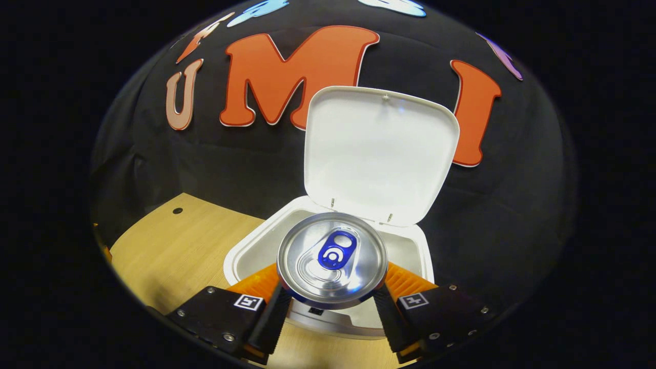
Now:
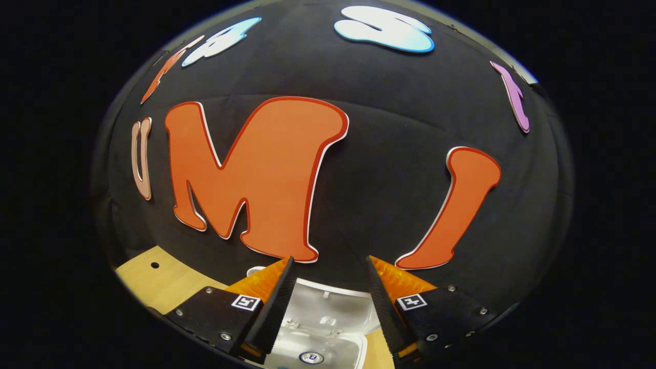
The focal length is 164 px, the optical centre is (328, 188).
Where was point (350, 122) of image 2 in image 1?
[380, 37]
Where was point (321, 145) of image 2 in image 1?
[363, 45]
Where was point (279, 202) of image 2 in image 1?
[333, 79]
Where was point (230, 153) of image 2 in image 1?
[294, 53]
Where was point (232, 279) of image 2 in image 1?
[267, 186]
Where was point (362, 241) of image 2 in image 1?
hidden
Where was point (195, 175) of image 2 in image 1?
[255, 73]
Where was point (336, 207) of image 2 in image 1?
[377, 83]
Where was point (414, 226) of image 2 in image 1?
hidden
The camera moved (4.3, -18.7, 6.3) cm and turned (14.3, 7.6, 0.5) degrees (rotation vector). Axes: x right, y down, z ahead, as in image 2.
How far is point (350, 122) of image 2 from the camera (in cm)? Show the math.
Same point in image 1: (380, 37)
Lens distortion: too large to triangulate
Depth ≈ 18.9 cm
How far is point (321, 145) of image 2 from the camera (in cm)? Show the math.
Same point in image 1: (363, 45)
Lens distortion: too large to triangulate
Depth ≈ 19.9 cm
